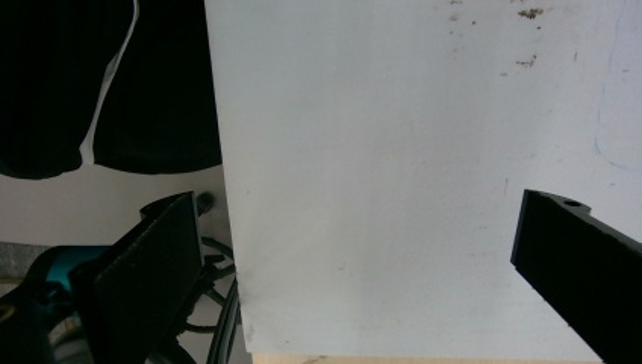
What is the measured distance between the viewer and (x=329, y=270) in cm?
30.4

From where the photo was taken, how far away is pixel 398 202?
0.921 ft

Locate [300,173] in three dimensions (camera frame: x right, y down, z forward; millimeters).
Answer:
(-16, -8, 278)

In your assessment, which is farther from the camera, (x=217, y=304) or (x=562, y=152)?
(x=217, y=304)

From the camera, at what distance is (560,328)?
310 millimetres

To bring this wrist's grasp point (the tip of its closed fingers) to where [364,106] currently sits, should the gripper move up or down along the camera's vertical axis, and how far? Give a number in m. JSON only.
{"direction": "up", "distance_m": 0.068}

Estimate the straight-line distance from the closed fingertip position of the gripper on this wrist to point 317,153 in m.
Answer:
0.163

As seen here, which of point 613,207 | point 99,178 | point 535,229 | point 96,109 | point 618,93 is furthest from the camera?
point 99,178

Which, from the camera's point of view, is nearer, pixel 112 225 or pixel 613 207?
pixel 613 207

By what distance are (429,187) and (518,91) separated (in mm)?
98

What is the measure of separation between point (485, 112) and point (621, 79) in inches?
3.91

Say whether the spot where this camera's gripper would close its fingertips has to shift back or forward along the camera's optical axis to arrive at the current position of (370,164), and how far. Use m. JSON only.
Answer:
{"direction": "forward", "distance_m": 0.160}

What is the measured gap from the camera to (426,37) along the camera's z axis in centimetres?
24.2

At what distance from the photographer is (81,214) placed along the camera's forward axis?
105.2 centimetres

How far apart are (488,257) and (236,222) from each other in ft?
0.743

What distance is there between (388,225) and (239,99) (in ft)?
0.536

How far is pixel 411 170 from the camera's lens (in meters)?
0.272

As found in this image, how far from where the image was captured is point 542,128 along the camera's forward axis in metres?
0.257

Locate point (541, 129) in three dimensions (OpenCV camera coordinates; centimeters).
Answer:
(17.5, -4.2, 25.7)

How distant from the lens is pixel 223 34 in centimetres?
24.9

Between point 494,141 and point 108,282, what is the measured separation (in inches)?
10.79

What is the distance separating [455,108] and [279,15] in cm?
15.1

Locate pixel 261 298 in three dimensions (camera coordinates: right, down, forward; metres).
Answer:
(-0.056, 0.111, 0.317)

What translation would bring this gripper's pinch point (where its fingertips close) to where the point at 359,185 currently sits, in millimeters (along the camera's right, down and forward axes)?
(25, -6, 166)

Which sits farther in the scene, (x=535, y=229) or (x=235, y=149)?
(x=235, y=149)

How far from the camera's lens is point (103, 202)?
3.394 ft

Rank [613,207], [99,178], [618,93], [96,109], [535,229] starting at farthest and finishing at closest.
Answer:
1. [99,178]
2. [96,109]
3. [613,207]
4. [618,93]
5. [535,229]
